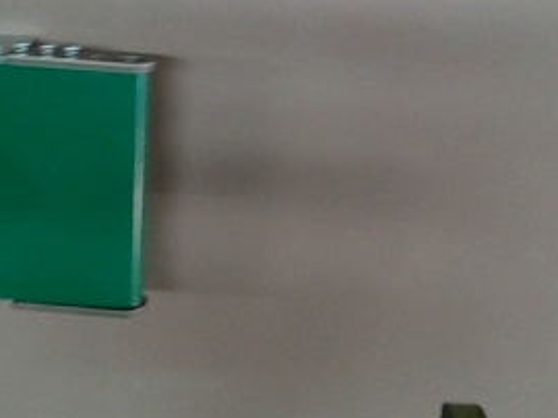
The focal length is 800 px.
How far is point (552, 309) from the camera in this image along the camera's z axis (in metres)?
0.57

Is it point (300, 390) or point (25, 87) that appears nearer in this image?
point (25, 87)

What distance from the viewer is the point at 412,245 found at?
1.825 feet

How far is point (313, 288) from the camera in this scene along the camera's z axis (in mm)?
571

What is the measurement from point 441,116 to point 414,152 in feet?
0.10

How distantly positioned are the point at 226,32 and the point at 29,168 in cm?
14.7

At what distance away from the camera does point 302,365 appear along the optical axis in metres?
0.59

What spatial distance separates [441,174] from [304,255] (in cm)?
10.8

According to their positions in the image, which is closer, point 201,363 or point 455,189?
point 455,189

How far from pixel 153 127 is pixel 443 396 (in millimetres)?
288

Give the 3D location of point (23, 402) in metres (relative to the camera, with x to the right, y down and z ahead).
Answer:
(-0.192, 0.144, 0.613)

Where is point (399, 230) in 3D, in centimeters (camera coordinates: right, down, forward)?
(8.2, 1.4, 55.2)

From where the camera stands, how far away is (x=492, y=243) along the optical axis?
21.83 inches

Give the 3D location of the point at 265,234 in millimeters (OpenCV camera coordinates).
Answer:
(-9, 17, 555)

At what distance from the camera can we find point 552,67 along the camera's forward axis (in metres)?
0.51

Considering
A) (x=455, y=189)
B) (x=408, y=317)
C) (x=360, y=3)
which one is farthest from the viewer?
(x=408, y=317)

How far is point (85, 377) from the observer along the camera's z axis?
1.978ft

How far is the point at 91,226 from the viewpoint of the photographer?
485 mm

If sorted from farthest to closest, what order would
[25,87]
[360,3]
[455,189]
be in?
[455,189] → [360,3] → [25,87]

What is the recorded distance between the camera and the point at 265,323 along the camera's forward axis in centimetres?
58.2

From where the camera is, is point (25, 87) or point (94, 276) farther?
point (94, 276)

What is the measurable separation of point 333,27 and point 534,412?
1.059 ft

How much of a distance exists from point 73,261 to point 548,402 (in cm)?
35.8
